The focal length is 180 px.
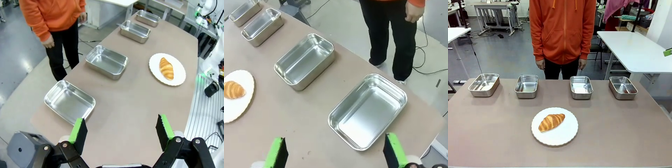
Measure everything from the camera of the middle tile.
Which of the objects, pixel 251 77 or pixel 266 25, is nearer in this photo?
pixel 251 77

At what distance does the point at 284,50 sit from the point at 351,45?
4.073 feet

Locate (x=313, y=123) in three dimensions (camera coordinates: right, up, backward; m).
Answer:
(-0.064, -0.111, -0.491)

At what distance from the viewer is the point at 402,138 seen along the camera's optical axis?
417 millimetres

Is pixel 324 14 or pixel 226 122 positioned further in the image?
pixel 324 14

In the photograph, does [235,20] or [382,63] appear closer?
[235,20]

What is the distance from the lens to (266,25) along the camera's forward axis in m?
0.772

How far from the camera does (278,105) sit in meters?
0.543

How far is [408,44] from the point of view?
102.7cm

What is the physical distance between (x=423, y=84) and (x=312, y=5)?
5.985 feet

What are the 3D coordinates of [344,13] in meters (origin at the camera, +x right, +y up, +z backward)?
(0.117, 0.871, -2.103)

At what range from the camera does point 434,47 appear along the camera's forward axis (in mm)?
1547

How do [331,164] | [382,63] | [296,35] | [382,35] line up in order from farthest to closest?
[382,63]
[382,35]
[296,35]
[331,164]

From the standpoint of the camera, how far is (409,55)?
114.5cm

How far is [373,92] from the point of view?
0.497 metres

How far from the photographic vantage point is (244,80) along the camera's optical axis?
2.031 ft

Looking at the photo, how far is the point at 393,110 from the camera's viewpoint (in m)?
0.460

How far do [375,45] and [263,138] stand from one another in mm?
1108

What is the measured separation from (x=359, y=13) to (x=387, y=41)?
2.944 ft

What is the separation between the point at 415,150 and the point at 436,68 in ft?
4.264

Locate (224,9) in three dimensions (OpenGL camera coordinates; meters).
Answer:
(-1.962, 1.350, -2.554)

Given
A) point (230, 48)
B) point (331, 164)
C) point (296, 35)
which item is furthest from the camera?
point (230, 48)

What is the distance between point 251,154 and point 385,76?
1.549ft
